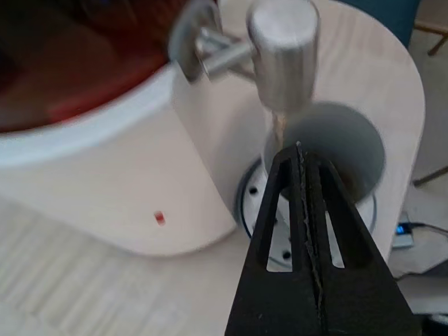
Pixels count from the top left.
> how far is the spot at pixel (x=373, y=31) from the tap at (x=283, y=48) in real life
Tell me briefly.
Roughly 0.375 m.
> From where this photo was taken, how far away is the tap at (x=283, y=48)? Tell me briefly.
Depth: 0.126 m.
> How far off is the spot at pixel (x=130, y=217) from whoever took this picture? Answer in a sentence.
I'd say 0.242 m.
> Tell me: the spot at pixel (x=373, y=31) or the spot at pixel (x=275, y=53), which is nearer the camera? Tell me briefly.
The spot at pixel (x=275, y=53), it seems.
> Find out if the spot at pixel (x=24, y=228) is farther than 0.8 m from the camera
No
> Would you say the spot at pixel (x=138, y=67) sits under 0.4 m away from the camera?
Yes
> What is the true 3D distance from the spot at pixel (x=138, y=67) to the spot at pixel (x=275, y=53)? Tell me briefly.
Straight line: 0.061 m.
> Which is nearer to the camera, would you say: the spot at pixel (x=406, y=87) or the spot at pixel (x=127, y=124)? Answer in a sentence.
The spot at pixel (x=127, y=124) sits closer.
